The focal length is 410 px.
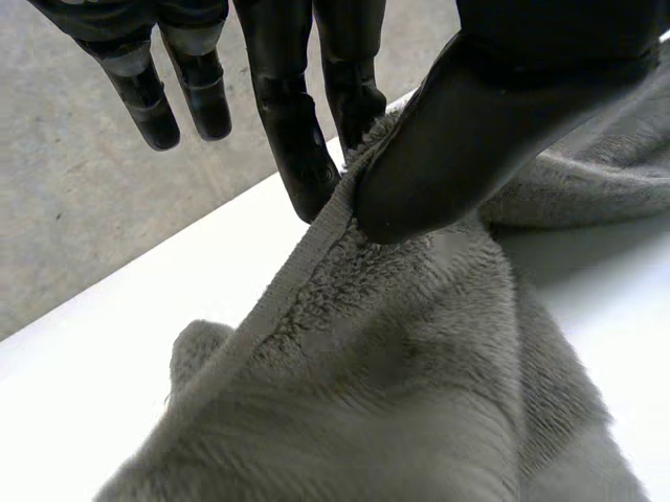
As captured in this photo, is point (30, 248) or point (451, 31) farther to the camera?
point (451, 31)

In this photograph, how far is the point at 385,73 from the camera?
0.836m

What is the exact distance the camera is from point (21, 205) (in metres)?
0.509

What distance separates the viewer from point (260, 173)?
700 mm

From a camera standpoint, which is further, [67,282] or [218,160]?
[218,160]

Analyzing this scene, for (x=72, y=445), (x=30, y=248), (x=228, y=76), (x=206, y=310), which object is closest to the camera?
(x=72, y=445)

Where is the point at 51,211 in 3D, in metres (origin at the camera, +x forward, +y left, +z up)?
(0.529, 0.369, 0.056)

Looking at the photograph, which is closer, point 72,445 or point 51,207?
point 72,445

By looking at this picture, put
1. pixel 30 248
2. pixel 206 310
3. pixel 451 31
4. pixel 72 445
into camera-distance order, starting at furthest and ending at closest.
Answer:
pixel 451 31 → pixel 30 248 → pixel 206 310 → pixel 72 445

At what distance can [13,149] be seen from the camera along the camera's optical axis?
1.627 ft

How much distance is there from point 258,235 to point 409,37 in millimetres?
633

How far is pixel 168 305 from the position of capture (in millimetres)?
401

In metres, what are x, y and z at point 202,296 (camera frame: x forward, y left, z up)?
(0.389, 0.127, -0.040)

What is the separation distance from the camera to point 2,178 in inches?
19.45

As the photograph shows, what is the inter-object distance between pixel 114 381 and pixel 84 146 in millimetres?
370

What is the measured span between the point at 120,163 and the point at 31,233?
5.62 inches

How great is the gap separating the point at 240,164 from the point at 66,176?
0.807 ft

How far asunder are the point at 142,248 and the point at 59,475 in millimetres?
408

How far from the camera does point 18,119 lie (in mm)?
495

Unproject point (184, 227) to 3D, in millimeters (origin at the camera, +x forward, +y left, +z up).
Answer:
(635, 234, 42)

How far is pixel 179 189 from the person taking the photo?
624 millimetres

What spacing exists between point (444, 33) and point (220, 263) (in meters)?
0.789

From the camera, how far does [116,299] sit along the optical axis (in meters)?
0.476
